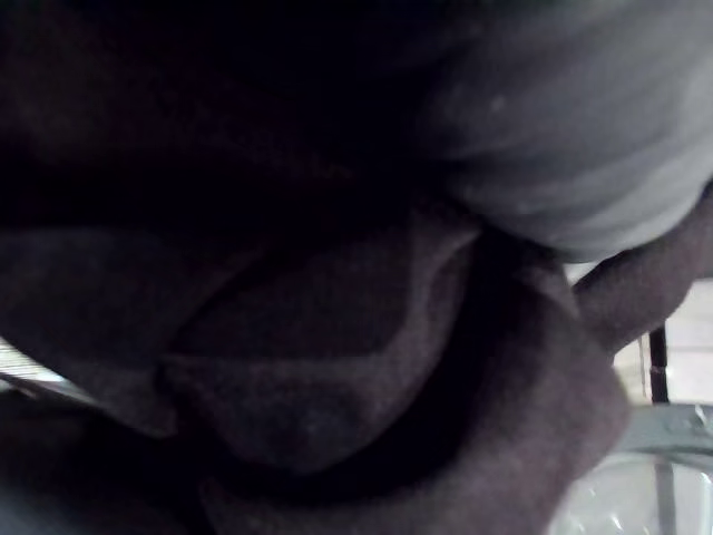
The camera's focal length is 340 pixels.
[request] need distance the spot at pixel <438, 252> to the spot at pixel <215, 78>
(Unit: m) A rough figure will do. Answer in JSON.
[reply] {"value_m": 0.05}
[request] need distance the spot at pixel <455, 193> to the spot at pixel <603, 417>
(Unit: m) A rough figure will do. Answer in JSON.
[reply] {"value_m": 0.06}
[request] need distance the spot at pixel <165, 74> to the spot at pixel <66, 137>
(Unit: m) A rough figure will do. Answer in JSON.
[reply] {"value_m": 0.02}
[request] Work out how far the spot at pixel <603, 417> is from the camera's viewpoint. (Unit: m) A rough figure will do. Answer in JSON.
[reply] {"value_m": 0.08}
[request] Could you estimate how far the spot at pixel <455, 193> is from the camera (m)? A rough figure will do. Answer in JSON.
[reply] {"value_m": 0.07}
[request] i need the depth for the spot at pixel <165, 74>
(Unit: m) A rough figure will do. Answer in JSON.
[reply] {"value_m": 0.06}
